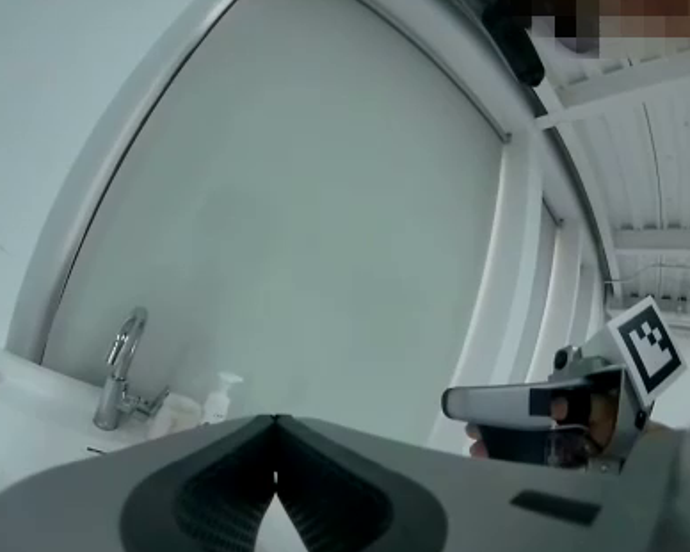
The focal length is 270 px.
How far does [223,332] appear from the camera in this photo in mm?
654

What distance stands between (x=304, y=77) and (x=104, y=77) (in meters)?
0.63

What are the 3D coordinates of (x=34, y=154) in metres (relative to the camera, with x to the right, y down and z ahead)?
(-0.582, -0.261, 0.275)

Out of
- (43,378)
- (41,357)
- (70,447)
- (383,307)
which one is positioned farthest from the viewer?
(383,307)

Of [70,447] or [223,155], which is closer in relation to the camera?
[70,447]

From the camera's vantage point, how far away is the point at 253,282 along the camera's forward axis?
70.5 cm

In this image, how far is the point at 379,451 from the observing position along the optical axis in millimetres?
77

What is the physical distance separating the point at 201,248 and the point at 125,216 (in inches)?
8.46

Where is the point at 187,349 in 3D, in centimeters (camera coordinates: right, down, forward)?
(-40.0, 19.6, 59.7)

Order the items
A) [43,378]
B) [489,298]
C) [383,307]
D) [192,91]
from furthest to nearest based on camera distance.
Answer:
[489,298], [383,307], [192,91], [43,378]

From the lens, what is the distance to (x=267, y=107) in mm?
725

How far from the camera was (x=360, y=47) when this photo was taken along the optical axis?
95.2 centimetres

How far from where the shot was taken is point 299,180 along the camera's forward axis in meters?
0.79

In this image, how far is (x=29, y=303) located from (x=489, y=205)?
1904 mm

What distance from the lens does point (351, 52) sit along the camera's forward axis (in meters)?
0.92

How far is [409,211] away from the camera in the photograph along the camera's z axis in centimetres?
106.5

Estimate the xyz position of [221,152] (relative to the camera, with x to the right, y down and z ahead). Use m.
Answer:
(-0.322, -0.349, 0.646)

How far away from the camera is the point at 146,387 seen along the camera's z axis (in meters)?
0.53

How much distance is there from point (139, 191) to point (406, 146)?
3.212 ft

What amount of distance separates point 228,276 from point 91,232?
1.233 ft

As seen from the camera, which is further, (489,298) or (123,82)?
(489,298)

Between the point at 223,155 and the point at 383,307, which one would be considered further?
the point at 383,307

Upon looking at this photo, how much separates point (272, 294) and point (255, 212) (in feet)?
0.78
